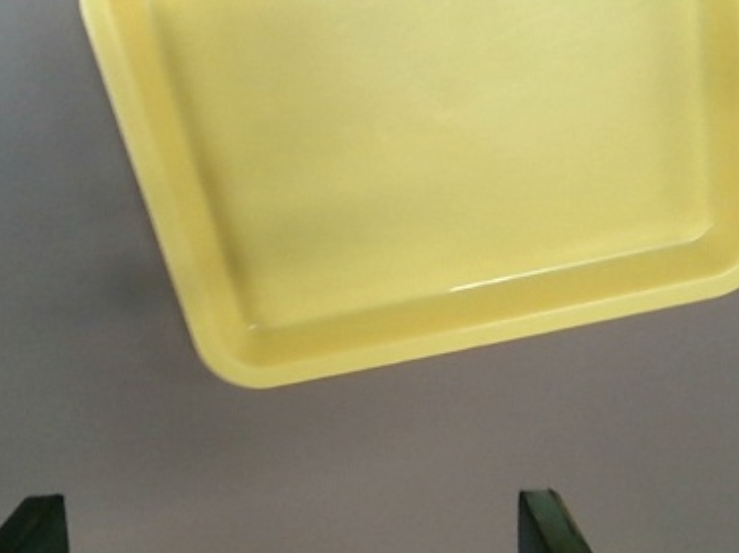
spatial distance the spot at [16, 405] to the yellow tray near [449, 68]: 34.5cm
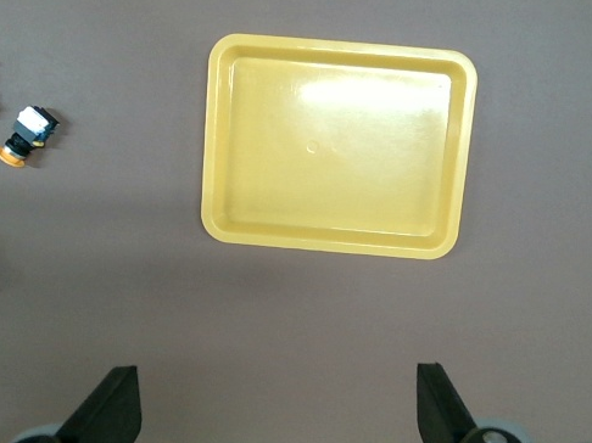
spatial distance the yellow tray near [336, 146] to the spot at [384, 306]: 22.7cm
